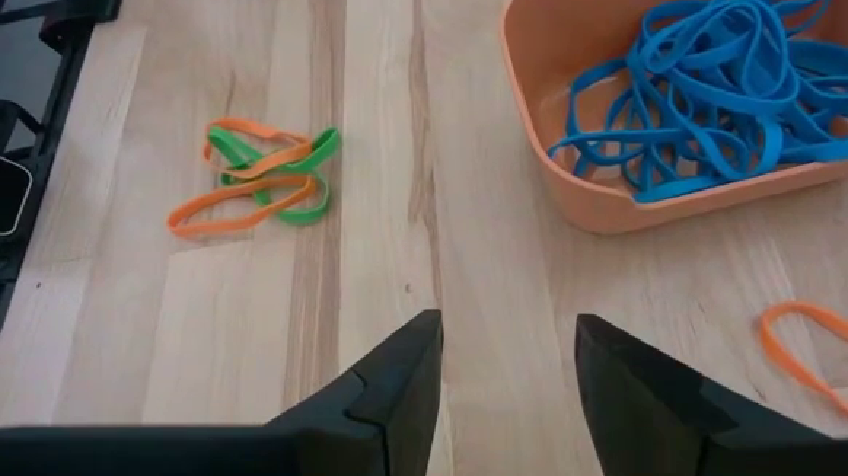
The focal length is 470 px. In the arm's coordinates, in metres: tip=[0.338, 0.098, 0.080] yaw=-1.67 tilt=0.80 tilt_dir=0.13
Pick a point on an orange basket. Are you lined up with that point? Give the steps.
Orange basket: at (571, 22)
Spot straight below the gripper: (545, 380)
Offset right in the image ≈ 0.024 m
Offset up in the image ≈ 0.146 m
Image right, in the arm's axes = (cos(yaw), sin(yaw)) = (cos(-1.67), sin(-1.67)) = (-0.099, -0.995)
Image up, in the arm's axes = (-sin(yaw), cos(yaw)) = (0.995, -0.099)
Move = offset right * image right + offset up * image up = 0.024 * (-0.099, -0.995) + 0.146 * (0.995, -0.099) = (0.143, -0.038) m
Target = tip + move = (0.338, 0.098) + (0.143, -0.038) = (0.481, 0.060) m
Length of the move = sqrt(0.143^2 + (-0.038)^2) = 0.148 m
Lined up (within 0.02 m)? 0.148 >= 0.02, so no
